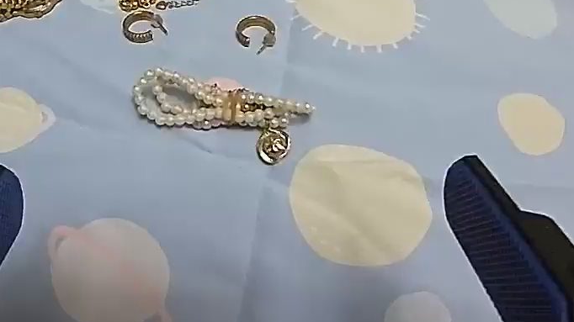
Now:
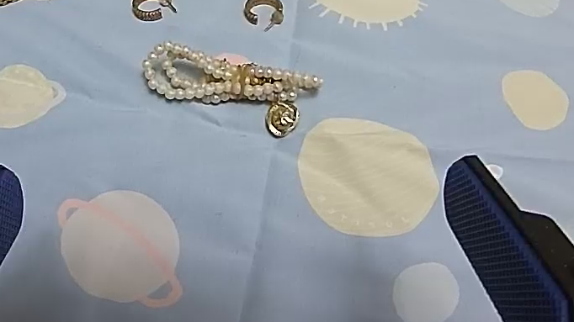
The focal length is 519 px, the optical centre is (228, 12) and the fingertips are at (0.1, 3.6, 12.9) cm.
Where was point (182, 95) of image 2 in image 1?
[173, 120]
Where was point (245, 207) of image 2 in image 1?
[236, 237]
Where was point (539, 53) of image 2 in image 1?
[536, 75]
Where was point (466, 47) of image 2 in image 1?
[462, 70]
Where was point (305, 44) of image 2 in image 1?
[298, 68]
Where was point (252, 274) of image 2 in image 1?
[243, 306]
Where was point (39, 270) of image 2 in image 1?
[28, 300]
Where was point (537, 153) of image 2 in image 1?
[533, 179]
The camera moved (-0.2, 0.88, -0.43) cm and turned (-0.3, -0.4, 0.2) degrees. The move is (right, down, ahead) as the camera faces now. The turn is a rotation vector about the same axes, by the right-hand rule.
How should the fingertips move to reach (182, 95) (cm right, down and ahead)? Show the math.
Match in image 1: (173, 120)
Lens distortion: too large to triangulate
Depth: about 20.2 cm
Right of the camera = (x - centre x) * depth / focal length = (182 - 228) * 20.2 / 519 = -1.8 cm
Down from the camera = (y - centre y) * depth / focal length = (95 - 12) * 20.2 / 519 = 3.2 cm
From the fingertips = (right, down, depth) - fingertips = (-1.8, 3.2, 20.2) - (0.1, 3.6, 12.9) = (-1.9, -0.4, 7.3) cm
Would closing now pinch that exact spot? no
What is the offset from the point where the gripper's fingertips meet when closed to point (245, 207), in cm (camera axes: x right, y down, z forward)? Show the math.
Match in image 1: (236, 237)
Lens distortion: too large to triangulate
Depth: about 17.4 cm
Right of the camera: about 0.6 cm
Down from the camera: about 6.9 cm
From the fingertips = (right, down, depth) - fingertips = (0.6, 6.9, 17.4) - (0.1, 3.6, 12.9) = (0.5, 3.3, 4.5) cm
Would closing now pinch that exact spot? no
